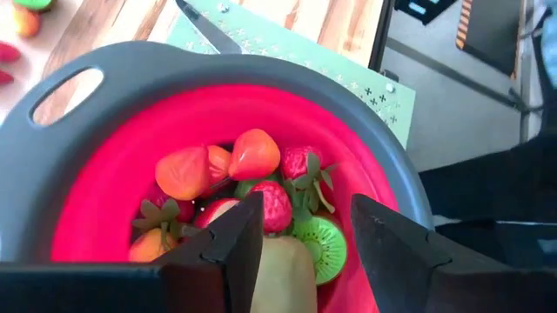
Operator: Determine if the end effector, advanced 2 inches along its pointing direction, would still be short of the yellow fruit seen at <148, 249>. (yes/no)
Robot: no
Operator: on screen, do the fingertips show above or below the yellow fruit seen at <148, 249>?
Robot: above
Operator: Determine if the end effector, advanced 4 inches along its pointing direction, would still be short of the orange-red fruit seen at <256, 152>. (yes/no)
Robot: no
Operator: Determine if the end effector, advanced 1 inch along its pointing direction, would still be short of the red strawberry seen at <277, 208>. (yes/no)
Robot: yes
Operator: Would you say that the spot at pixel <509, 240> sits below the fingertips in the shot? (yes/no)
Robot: yes
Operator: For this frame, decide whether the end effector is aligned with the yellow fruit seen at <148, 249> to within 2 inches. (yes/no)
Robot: no
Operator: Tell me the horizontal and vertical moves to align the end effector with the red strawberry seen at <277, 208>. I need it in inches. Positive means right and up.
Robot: (-0.5, -1.1)
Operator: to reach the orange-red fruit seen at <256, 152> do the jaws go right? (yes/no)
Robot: no
